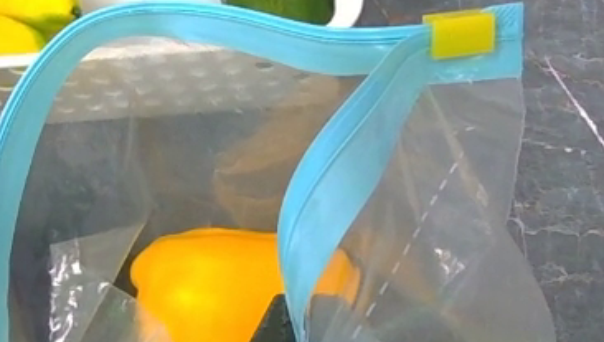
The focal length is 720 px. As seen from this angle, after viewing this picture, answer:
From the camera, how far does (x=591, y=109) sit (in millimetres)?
353

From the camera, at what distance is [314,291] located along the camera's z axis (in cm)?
10.6

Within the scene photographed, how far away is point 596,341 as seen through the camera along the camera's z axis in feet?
1.041

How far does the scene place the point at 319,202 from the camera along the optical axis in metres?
0.108
